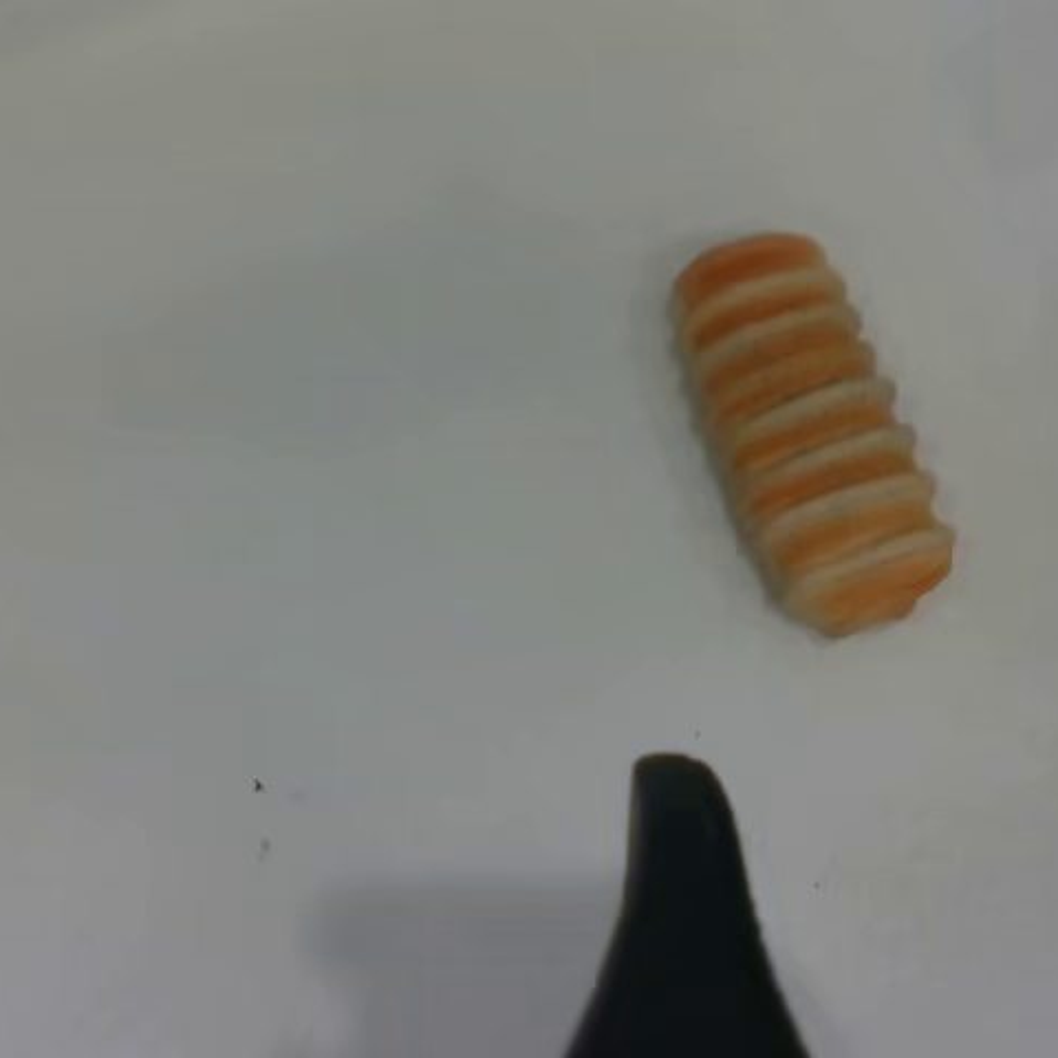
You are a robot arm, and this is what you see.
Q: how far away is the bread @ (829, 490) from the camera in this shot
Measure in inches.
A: About 18.1 in.
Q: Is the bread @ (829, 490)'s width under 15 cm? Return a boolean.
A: True
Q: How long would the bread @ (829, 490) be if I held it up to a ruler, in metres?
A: 0.147 m or so.
